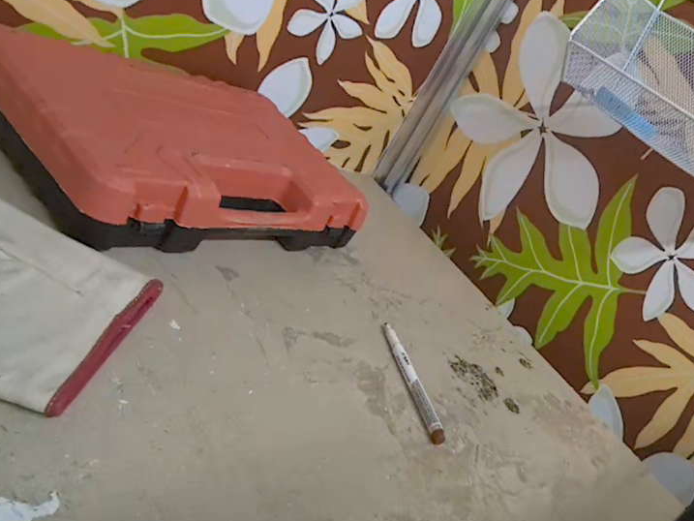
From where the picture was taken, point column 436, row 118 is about 35.9 inches away.
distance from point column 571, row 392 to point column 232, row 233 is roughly 15.1 inches
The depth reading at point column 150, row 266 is 20.2 inches.
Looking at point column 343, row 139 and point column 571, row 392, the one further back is point column 343, row 139.
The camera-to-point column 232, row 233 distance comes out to 22.9 inches.
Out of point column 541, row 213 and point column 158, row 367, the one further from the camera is point column 541, row 213.
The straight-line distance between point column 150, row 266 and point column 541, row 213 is 19.1 inches.
